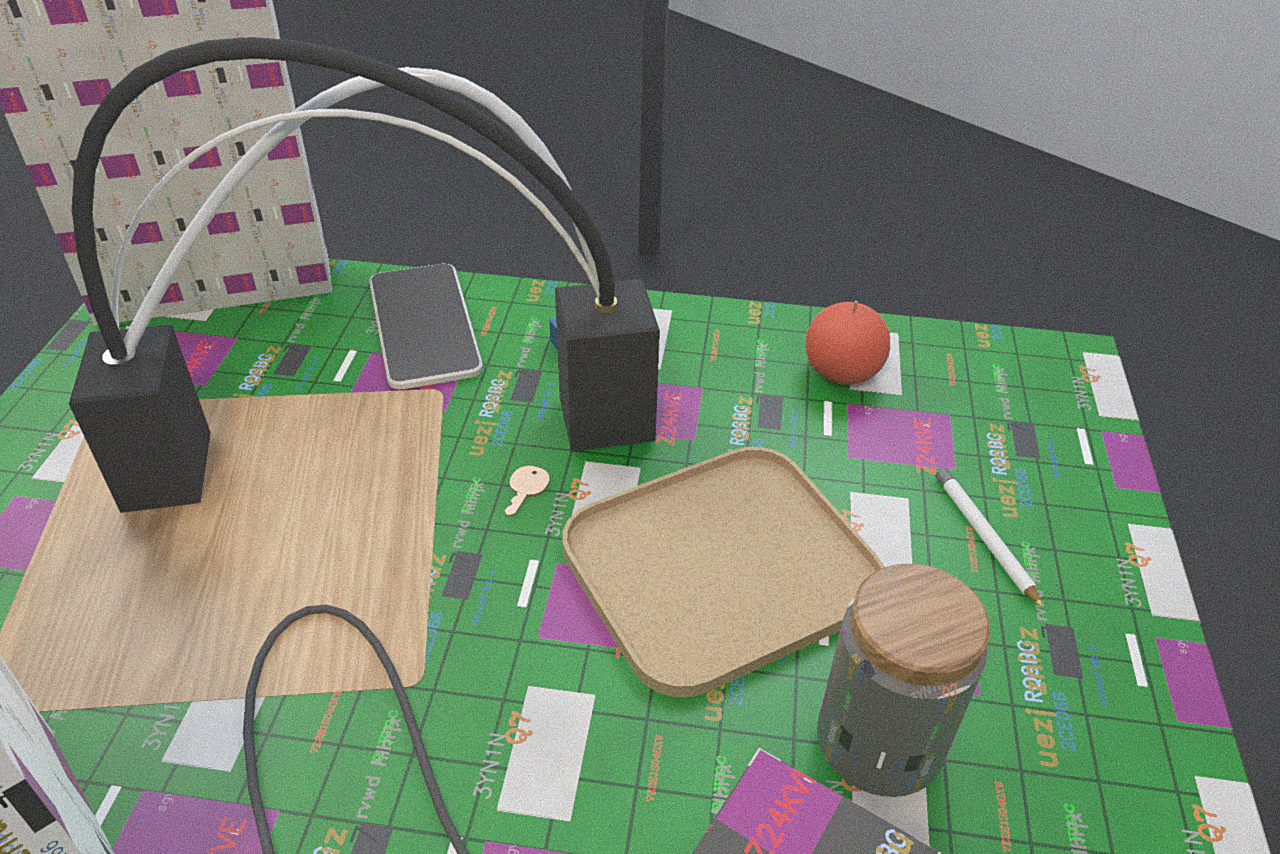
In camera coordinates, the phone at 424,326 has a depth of 89 cm.
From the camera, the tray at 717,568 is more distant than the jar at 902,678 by 19 cm.
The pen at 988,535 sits 73 cm from the camera.
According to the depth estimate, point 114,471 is 71 cm from the camera.
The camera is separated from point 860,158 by 265 cm.
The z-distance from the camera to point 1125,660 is 67 cm.
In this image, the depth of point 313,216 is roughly 88 cm.
